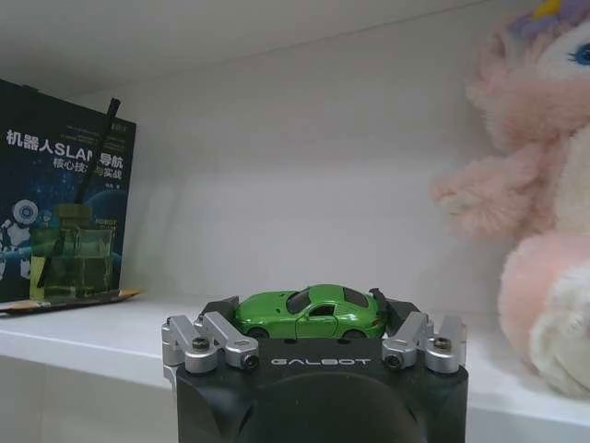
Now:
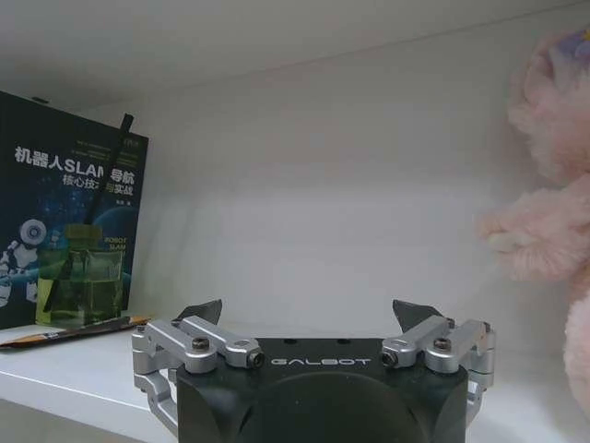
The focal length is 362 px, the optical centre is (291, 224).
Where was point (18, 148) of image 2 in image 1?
[10, 131]
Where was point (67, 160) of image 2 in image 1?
[57, 143]
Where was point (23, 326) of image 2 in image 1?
[18, 300]
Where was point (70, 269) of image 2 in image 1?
[61, 247]
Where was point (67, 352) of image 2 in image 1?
[60, 317]
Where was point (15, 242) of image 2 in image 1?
[8, 221]
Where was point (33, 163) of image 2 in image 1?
[24, 146]
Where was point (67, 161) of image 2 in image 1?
[57, 145]
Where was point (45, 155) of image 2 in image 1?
[36, 139]
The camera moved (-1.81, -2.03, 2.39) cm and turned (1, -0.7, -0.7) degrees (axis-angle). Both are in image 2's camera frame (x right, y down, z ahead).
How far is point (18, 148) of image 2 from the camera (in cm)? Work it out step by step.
Same point in image 1: (10, 131)
Lens distortion: small
Without the rotation = (10, 131) rotated by (-1, 0.7, 0.7) degrees = (19, 135)
Parallax in y = 135 − 148 = -13 px
Pixels from centre = 135 − 224 = -89 px
Depth = (focal length × move down − pixels from centre × move ahead) / parallax = (362 × (-2.03) − (-89) × 2.39) / (-13) = (-734.86 − (-212.71)) / (-13) = -522.15 / (-13) = 40.2 cm
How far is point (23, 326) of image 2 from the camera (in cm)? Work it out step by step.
Same point in image 1: (18, 300)
Lens distortion: small
Without the rotation = (18, 300) rotated by (-1, 0.7, 0.7) degrees = (23, 303)
Parallax in y = 303 − 326 = -23 px
Pixels from centre = 303 − 224 = 79 px
Depth = (focal length × move down − pixels from centre × move ahead) / parallax = (362 × (-2.03) − 79 × 2.39) / (-23) = (-734.86 − 188.81) / (-23) = -923.67 / (-23) = 40.2 cm
